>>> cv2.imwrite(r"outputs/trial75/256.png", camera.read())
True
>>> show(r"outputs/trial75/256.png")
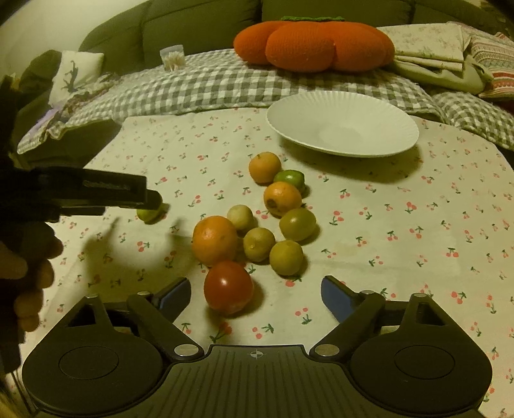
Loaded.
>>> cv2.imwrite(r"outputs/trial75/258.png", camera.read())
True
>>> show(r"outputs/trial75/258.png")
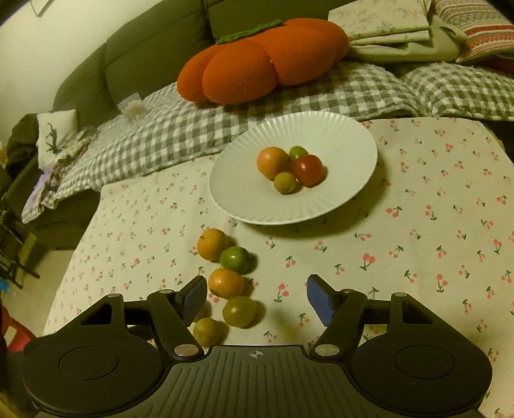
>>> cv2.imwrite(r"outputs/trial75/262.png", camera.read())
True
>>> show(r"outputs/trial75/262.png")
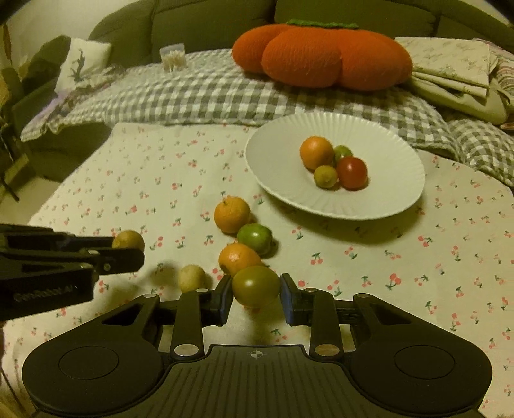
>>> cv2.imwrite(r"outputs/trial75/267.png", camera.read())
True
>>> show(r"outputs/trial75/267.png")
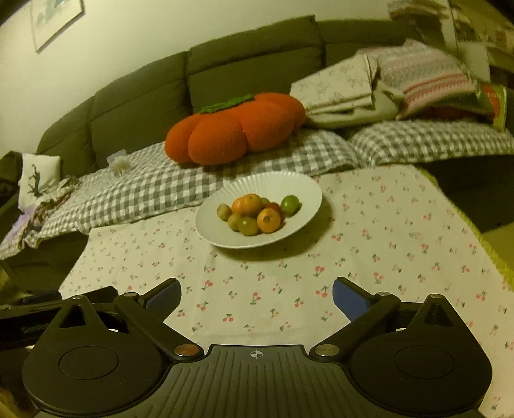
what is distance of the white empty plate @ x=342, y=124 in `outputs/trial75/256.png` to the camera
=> 33.3 centimeters.
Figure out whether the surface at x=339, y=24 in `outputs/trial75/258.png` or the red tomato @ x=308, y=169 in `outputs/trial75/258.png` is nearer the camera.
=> Looks like the red tomato @ x=308, y=169 in `outputs/trial75/258.png`.
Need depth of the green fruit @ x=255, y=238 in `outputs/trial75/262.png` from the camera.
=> Its depth is about 20.6 centimeters.
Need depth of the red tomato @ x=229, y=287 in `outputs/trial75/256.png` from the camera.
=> Maybe 15.3 centimeters.
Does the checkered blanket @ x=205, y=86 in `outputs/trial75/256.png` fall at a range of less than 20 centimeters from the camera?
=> Nope.
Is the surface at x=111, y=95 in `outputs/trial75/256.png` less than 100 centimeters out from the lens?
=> Yep.
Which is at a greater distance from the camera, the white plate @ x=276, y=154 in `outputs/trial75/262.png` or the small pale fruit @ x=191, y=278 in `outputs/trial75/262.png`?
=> The white plate.
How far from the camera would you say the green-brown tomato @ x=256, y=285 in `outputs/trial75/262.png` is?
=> I'd say 12.2 centimeters.
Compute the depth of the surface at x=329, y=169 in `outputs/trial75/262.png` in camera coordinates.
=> That's 24.9 centimeters.
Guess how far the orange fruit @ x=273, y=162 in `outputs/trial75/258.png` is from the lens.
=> Roughly 28.8 centimeters from the viewpoint.
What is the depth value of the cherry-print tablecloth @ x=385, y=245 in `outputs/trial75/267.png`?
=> Maybe 29.3 centimeters.
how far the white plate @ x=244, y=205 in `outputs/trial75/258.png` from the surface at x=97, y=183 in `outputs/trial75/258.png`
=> 46.8 centimeters or so.
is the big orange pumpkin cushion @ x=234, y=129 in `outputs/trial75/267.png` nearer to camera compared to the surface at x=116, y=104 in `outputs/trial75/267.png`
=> Yep.
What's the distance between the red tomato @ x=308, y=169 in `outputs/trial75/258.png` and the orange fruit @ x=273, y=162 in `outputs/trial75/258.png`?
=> ~4.6 centimeters
